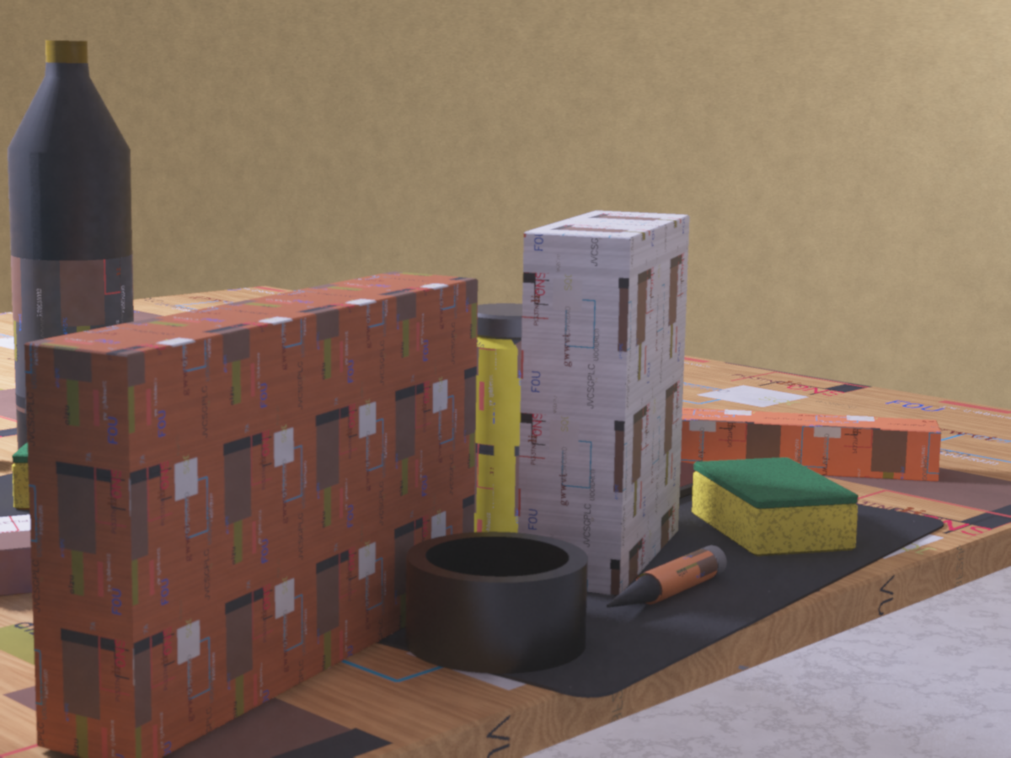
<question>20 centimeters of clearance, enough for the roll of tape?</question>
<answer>yep</answer>
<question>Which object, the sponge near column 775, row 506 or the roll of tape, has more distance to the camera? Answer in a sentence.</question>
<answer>Comparing the roll of tape and the sponge near column 775, row 506, the more distant object is the sponge.</answer>
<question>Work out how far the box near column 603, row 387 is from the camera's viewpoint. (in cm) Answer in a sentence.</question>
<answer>In camera coordinates, the box near column 603, row 387 has a depth of 101.2 centimeters.</answer>
